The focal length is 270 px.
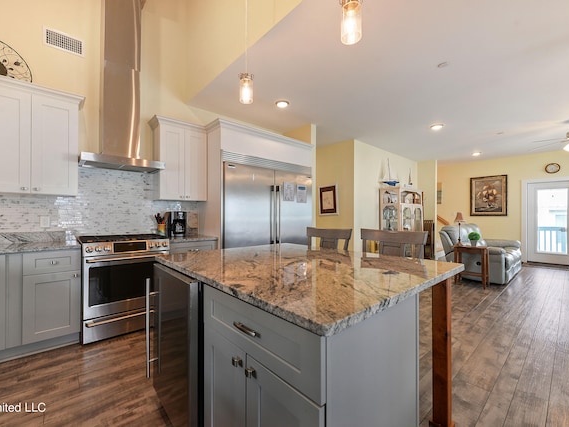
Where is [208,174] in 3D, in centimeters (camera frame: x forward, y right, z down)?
(340, -97, -49)

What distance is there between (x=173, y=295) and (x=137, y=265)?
1.60 m

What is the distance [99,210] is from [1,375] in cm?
159

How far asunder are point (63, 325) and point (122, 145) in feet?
5.90

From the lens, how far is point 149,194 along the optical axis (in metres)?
3.30

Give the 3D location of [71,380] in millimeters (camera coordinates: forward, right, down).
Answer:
(1870, -1506, 1179)

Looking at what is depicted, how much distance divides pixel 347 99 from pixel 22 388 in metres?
3.80

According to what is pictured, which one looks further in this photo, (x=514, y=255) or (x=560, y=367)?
(x=514, y=255)

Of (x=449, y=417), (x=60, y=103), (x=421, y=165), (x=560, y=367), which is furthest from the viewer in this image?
(x=421, y=165)

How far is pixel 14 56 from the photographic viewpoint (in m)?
2.49

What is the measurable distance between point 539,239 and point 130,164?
843cm

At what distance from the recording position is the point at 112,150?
9.14ft

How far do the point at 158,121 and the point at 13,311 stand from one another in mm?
2187

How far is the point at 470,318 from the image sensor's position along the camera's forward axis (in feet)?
9.95

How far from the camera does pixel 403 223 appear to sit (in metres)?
5.45

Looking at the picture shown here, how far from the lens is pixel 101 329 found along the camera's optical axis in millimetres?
2455

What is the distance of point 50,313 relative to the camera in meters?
2.25

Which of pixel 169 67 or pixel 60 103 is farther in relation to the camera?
pixel 169 67

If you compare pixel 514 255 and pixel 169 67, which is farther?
pixel 514 255

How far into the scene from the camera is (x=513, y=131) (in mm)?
4463

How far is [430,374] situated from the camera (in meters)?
1.99

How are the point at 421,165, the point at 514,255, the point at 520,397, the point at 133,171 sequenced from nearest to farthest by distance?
the point at 520,397, the point at 133,171, the point at 514,255, the point at 421,165

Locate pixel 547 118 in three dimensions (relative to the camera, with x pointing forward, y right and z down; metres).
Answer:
(3.85, 3.65, -1.32)
